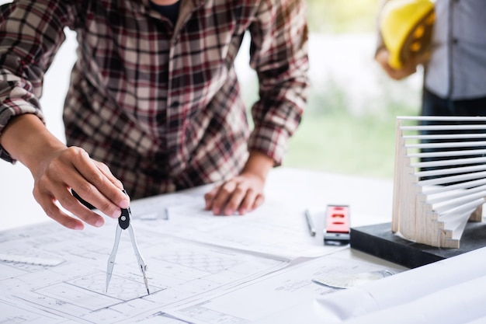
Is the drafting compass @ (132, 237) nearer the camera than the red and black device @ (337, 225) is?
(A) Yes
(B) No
(A)
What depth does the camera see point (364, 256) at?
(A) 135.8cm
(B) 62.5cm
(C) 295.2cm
(A)
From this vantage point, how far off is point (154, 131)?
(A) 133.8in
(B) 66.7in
(B)
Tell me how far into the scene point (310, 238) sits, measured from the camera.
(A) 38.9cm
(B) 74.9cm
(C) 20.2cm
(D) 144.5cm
(D)
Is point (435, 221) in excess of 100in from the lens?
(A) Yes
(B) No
(B)
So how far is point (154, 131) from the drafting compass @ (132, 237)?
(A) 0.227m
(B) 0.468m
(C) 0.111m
(B)
